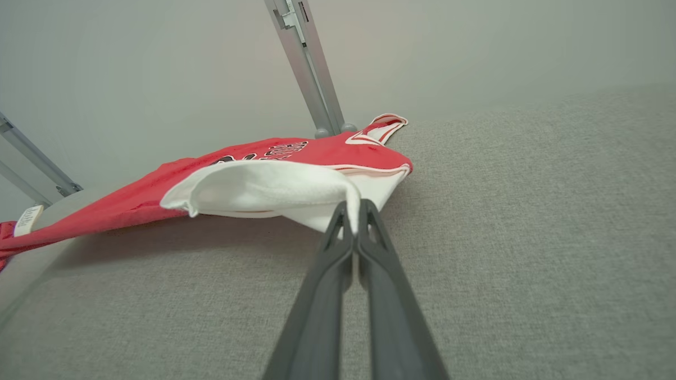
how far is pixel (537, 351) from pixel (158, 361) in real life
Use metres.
Just about 0.230 m.

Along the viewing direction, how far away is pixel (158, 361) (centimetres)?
Its depth is about 18.8 cm.

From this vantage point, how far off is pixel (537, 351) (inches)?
Approximately 5.2 in.

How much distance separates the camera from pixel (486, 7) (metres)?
About 0.469 m from the camera.

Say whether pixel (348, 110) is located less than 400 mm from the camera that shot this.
No

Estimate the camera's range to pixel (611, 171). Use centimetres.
The camera is 19.7 cm from pixel (611, 171).

